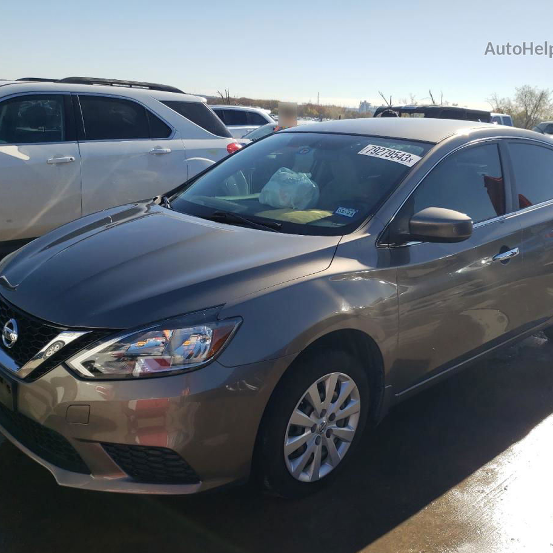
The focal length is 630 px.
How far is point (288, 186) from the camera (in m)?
3.465
